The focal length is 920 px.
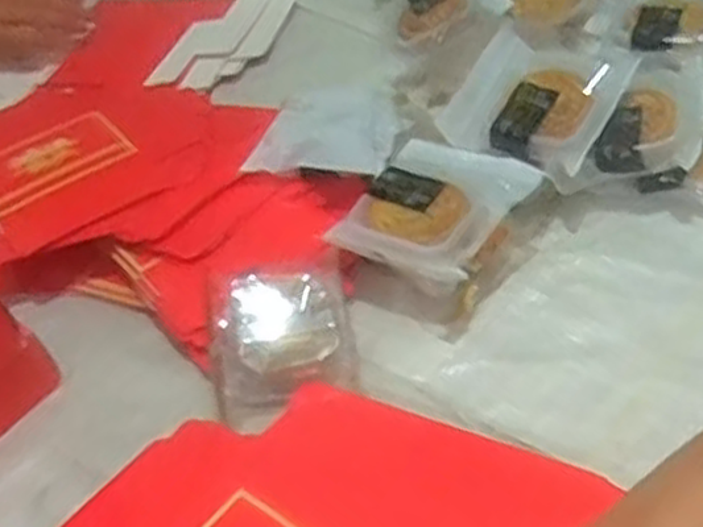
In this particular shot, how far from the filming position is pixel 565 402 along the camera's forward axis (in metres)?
0.551

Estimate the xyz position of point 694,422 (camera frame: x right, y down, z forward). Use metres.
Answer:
(0.200, 0.093, 0.531)

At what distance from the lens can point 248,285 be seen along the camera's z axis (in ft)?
1.908

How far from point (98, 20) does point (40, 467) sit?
1.750 feet

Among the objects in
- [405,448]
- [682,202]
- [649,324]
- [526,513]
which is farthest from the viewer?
[682,202]

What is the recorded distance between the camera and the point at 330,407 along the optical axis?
1.835ft

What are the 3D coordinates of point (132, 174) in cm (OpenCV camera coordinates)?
(-16.5, -6.7, 69.8)

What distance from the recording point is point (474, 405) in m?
0.560

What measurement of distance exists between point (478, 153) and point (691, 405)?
22.7 cm

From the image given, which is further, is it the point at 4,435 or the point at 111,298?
the point at 111,298

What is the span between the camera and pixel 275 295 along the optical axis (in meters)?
0.576

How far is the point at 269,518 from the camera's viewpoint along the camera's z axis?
0.499 m

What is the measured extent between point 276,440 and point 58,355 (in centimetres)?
18.8

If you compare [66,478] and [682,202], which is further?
[682,202]

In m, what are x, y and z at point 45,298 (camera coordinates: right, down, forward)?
(-0.224, 0.026, 0.680)

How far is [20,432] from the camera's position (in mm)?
599

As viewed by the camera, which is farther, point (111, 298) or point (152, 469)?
point (111, 298)

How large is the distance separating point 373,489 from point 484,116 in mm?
287

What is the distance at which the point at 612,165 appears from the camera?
2.072 feet

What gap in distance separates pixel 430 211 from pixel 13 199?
320 mm

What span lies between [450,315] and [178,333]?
0.590 feet

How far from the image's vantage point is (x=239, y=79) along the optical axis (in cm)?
86.0

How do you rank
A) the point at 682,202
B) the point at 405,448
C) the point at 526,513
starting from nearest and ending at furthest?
the point at 526,513, the point at 405,448, the point at 682,202
